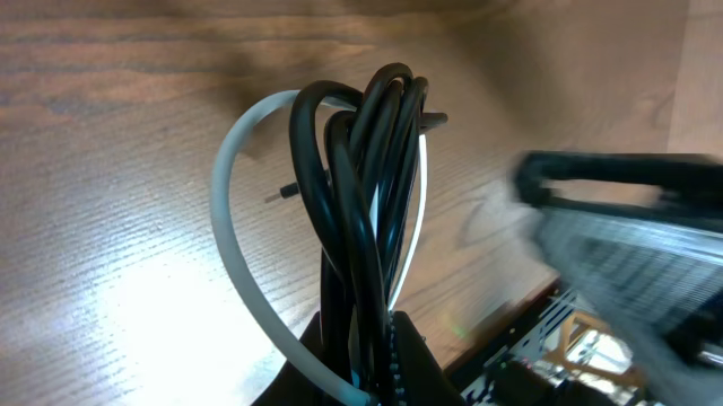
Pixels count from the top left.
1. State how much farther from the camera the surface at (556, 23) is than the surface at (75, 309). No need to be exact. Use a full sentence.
The surface at (556, 23) is farther from the camera than the surface at (75, 309) by 19 cm.
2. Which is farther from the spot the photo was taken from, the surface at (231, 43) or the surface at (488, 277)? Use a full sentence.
Depth comparison of the surface at (231, 43) and the surface at (488, 277): the farther is the surface at (488, 277).
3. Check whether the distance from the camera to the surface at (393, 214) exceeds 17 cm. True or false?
False.
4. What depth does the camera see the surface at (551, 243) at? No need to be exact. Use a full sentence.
The distance between the lens and the surface at (551, 243) is 12 cm.
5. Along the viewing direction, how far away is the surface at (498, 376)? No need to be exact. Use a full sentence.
The distance between the camera and the surface at (498, 376) comes out to 45 cm.
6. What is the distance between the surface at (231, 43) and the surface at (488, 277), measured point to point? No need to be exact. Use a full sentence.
Going straight from the surface at (231, 43) to the surface at (488, 277) covers 38 cm.
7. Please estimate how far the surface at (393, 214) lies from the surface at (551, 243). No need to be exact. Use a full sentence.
The vector from the surface at (393, 214) to the surface at (551, 243) has a length of 7 cm.
